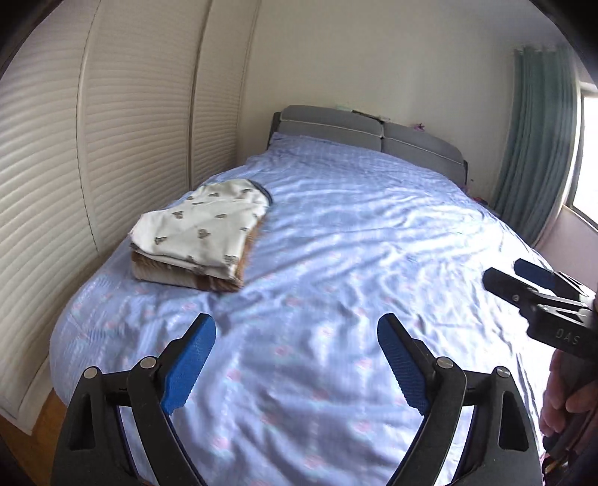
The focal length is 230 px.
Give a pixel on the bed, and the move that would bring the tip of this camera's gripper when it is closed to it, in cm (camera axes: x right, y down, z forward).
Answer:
(374, 239), offset (17.3, -6.7, 35.8)

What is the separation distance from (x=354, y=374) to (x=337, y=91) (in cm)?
232.2

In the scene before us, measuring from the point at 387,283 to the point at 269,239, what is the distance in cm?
23.9

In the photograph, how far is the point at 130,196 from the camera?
0.943 m

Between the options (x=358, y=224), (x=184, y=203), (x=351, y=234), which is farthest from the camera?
(x=358, y=224)

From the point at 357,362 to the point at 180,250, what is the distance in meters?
0.280

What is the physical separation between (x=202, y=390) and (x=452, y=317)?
39.9cm

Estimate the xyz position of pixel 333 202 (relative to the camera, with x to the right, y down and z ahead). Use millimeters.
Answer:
(107, -150, 650)

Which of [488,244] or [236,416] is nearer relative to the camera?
[236,416]

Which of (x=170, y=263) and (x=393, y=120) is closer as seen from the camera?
(x=170, y=263)

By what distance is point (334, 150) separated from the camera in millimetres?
1482

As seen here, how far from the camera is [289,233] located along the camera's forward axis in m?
0.474

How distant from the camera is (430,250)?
0.488 metres

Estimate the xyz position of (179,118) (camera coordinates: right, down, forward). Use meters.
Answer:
(-0.744, -0.867, 1.142)

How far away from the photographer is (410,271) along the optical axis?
0.414 m

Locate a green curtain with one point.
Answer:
(538, 150)

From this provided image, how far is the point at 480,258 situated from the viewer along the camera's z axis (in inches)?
19.78

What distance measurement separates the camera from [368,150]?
1570 mm

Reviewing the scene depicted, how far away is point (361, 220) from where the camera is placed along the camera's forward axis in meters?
0.569

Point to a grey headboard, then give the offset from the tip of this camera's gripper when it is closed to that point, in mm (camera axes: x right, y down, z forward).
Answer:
(359, 131), offset (543, -1090, 1593)
